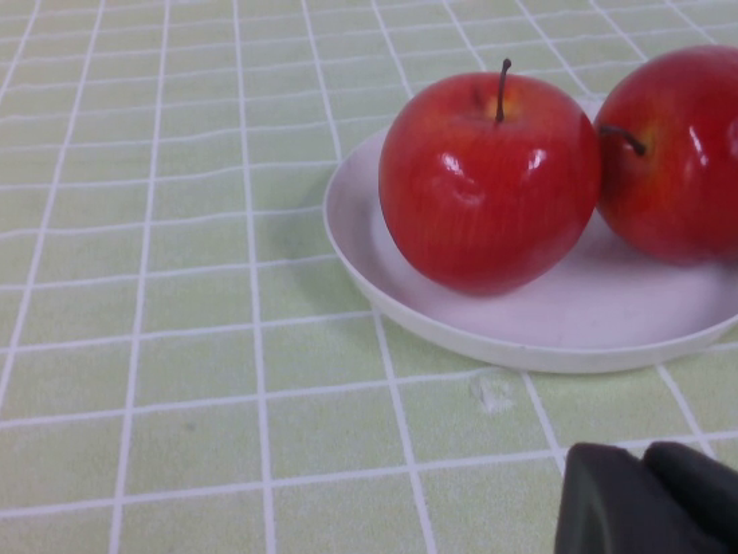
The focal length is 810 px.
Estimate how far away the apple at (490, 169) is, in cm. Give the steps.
Real size ≈ 8.1 cm
Opposite edges: (430, 278), (541, 81)
Apparent size = √((541 − 430)² + (278 − 81)²) = 226 px
Depth = focal length × real size / apparent size = 810 × 8.1 / 226 = 29.0 cm
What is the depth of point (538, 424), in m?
0.273
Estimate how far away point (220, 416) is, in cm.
28.5
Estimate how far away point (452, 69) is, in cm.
47.8
